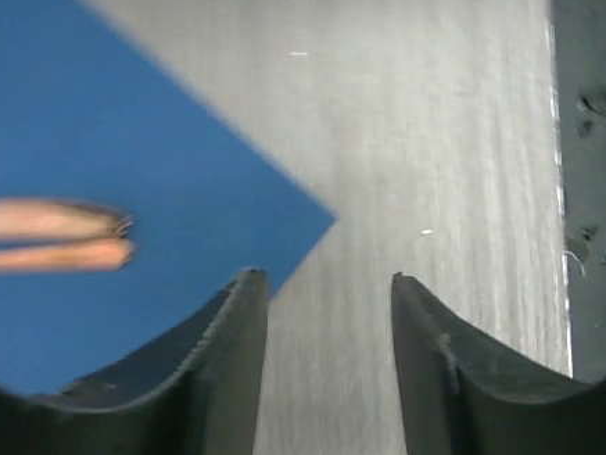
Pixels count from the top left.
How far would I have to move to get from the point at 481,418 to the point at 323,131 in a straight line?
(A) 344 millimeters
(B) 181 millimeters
B
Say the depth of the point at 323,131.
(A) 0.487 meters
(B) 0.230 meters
B
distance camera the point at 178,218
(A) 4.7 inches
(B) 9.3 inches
B
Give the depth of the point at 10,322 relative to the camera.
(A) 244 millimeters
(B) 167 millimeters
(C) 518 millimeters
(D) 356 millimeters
A
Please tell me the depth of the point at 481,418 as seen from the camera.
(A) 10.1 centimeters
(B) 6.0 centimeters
B
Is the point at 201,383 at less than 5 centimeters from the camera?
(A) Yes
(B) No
B
